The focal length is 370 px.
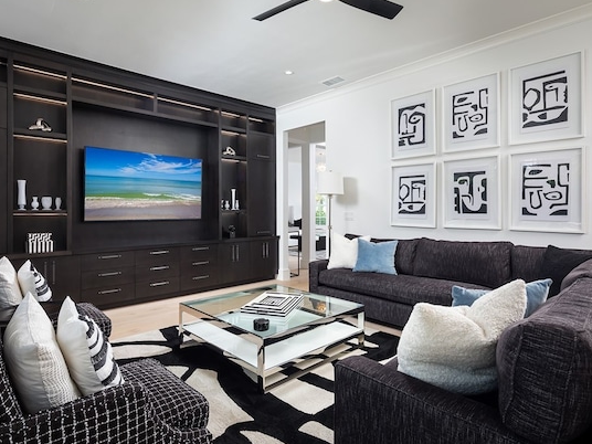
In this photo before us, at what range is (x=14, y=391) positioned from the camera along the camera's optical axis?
1.07 metres

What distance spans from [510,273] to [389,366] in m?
2.46

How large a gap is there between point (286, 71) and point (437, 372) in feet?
13.3

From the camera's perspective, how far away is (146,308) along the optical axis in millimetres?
4291

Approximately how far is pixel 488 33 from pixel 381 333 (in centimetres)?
307

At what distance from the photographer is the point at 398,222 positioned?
15.3ft

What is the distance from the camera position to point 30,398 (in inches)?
41.9

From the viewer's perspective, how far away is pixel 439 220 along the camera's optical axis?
14.2 ft

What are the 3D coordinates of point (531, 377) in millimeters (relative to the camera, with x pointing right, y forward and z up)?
(616, 1002, -406)

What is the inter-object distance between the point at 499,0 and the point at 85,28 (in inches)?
143

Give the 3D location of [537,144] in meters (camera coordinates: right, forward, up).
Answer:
(2.26, 3.60, 0.73)

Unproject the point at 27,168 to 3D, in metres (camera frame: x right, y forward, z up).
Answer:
(-2.96, 3.98, 0.59)

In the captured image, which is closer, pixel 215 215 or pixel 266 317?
pixel 266 317

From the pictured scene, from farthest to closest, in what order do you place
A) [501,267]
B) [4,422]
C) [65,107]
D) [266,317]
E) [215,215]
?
[215,215] > [65,107] > [501,267] > [266,317] > [4,422]

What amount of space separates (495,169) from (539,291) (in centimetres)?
255

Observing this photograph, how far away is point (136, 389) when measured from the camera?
115 centimetres

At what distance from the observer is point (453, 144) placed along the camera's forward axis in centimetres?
419

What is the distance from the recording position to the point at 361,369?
143cm

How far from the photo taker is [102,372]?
118 centimetres

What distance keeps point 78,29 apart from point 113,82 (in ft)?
3.27

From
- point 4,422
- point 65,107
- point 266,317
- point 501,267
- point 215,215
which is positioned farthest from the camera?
point 215,215

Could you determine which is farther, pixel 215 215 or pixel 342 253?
pixel 215 215

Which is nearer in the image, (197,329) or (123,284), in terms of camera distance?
(197,329)
